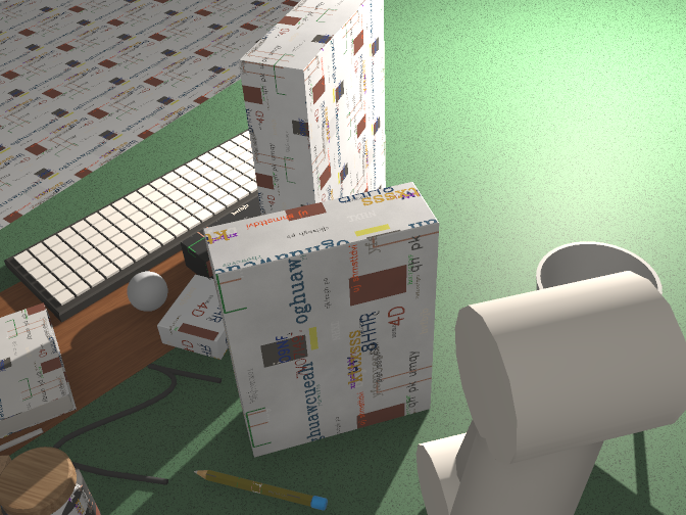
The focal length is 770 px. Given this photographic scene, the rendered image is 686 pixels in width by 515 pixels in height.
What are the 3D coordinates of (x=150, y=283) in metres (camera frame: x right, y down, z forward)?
(-0.202, 0.027, 0.799)

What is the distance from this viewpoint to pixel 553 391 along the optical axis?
313mm

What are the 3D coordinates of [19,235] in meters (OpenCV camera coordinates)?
(-0.399, -0.027, 0.934)

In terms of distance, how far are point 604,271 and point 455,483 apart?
246mm

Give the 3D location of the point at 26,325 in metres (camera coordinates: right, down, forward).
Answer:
(-0.328, 0.070, 0.784)

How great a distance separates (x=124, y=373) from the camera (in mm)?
761

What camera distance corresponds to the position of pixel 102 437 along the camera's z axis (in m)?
0.705

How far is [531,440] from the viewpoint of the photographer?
31.8cm

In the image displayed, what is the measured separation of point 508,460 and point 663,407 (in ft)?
0.224

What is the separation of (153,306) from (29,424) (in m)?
0.169

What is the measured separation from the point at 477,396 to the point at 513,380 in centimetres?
5.1

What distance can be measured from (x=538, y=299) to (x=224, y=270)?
26.2 centimetres

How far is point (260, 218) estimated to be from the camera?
57.8cm

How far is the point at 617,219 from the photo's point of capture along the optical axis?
90.4cm

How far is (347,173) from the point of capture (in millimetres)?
762

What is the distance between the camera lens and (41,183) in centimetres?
247.5

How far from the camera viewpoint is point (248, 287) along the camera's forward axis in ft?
1.803
